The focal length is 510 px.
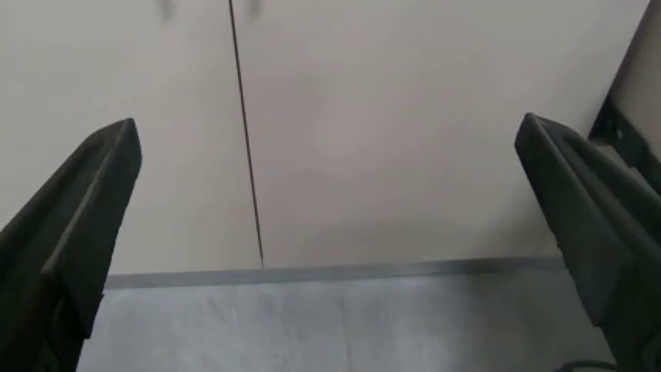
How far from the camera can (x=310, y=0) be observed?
0.45m

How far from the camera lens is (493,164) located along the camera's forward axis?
635mm

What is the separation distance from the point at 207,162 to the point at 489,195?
36.2 centimetres

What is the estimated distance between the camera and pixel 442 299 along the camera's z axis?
850 mm

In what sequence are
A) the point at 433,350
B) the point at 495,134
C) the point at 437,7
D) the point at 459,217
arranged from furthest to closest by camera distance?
the point at 433,350, the point at 459,217, the point at 495,134, the point at 437,7

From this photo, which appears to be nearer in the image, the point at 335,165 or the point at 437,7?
the point at 437,7

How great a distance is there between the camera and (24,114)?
49.6 cm

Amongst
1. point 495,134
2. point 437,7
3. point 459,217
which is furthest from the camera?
point 459,217

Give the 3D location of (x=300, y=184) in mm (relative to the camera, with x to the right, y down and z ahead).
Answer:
(-37, -2, 623)

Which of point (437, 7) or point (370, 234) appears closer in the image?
point (437, 7)

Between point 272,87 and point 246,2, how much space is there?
3.82 inches

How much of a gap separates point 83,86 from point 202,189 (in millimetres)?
187

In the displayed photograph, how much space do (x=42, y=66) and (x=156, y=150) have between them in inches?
5.71

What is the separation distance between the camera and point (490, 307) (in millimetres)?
842

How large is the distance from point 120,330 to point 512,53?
683mm

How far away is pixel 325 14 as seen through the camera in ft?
1.52

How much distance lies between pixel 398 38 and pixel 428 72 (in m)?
0.06

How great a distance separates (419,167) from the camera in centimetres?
62.3

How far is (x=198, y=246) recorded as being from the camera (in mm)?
688

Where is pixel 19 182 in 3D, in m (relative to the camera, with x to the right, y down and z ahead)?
(-0.359, -0.003, 0.559)

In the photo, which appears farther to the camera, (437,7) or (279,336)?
(279,336)

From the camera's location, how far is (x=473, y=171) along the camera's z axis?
64.0cm

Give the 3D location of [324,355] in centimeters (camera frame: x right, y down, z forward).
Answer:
(-1.1, 25.5, 77.9)
